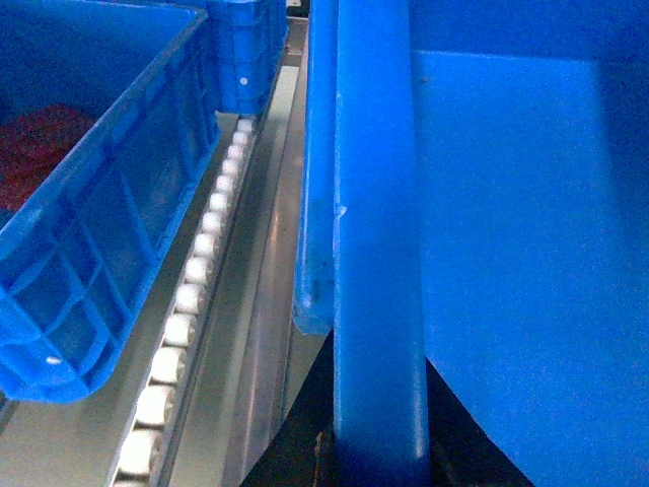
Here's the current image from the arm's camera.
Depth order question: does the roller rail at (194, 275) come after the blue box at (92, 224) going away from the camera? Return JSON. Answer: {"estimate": true}
